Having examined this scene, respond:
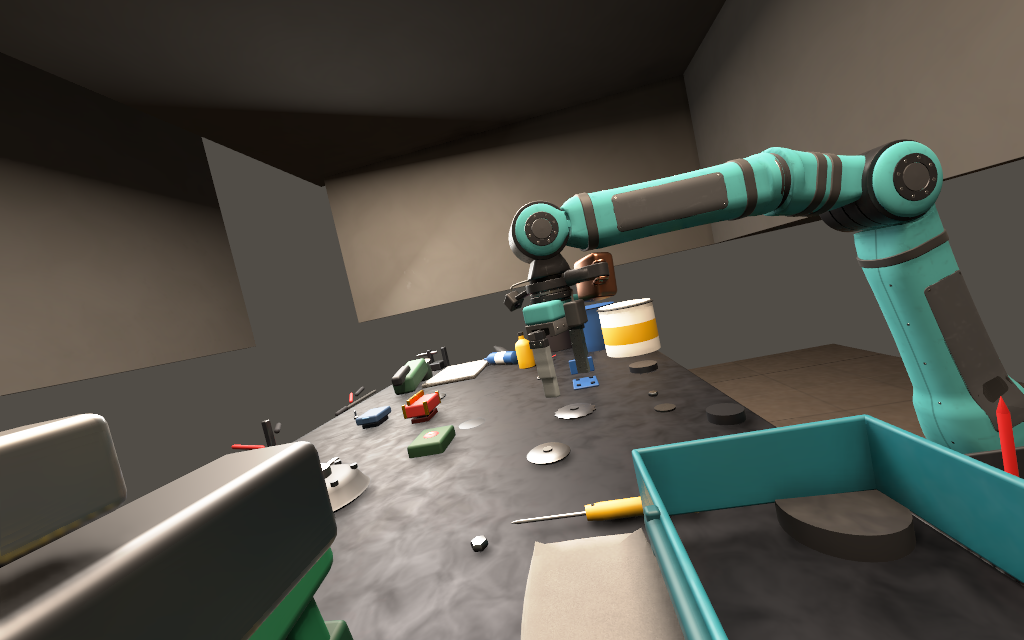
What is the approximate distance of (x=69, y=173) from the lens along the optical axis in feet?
8.720

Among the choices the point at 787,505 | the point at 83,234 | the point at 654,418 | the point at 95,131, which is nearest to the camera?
the point at 787,505

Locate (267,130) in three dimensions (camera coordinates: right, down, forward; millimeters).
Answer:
(-1667, -1292, 2542)

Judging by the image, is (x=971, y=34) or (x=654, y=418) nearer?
(x=654, y=418)

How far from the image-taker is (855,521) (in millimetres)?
428

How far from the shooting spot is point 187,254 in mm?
3392

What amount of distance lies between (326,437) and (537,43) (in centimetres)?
243.6

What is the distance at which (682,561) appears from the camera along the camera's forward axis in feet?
1.009

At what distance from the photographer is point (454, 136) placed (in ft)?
10.593

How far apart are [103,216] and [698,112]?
4602 mm

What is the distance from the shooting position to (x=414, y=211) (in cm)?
339.9

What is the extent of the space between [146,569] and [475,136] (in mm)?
3615

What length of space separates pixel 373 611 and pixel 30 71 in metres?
4.293

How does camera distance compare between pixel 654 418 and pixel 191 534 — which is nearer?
pixel 191 534

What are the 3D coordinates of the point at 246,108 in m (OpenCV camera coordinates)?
(-1.615, -1.287, 2.269)

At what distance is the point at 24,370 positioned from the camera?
2242mm

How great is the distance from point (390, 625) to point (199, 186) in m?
4.640

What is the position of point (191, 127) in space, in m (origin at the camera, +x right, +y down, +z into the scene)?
(-2.006, -1.205, 2.334)

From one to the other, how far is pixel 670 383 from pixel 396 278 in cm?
286.0

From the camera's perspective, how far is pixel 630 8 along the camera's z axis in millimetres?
2132

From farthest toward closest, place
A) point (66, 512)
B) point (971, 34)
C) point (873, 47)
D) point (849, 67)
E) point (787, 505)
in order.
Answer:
point (849, 67) > point (873, 47) > point (971, 34) > point (787, 505) > point (66, 512)

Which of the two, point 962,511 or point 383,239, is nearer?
point 962,511

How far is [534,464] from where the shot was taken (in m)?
0.811
